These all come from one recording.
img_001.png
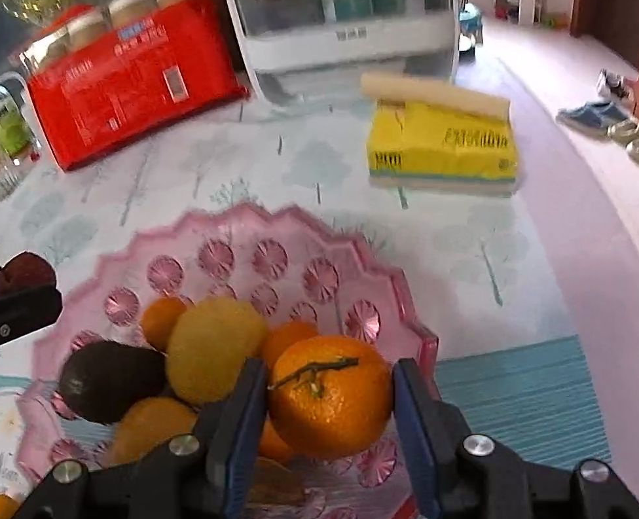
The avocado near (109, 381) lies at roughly 22 centimeters from the camera.
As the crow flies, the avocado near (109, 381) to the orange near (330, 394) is 18 centimeters.
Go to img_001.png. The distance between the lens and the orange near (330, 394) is 10 centimeters.
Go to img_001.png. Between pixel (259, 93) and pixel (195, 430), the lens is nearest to pixel (195, 430).
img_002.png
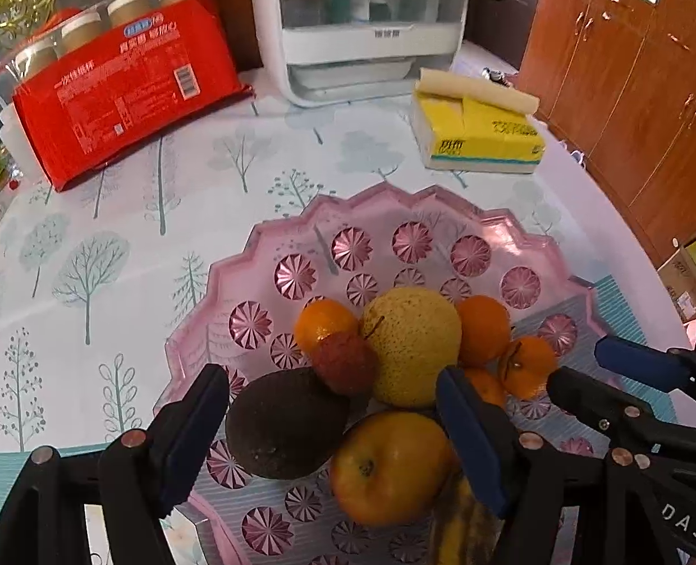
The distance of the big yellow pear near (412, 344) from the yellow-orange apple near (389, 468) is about 6 centimeters.
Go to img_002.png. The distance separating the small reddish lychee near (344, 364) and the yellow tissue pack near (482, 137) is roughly 27 centimeters.
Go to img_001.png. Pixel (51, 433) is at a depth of 21 centimeters.
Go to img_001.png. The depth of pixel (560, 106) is 158 centimeters.
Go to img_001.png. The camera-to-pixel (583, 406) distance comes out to 21 centimeters.
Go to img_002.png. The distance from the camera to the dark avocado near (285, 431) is 15 centimeters.
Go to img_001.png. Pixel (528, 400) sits 23 centimeters from the camera.
